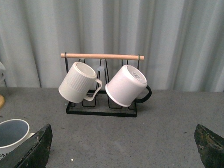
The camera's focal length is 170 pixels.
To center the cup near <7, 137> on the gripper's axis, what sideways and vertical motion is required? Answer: left: 22.6 centimeters, down: 21.3 centimeters
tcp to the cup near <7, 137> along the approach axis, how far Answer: about 19.9 centimeters
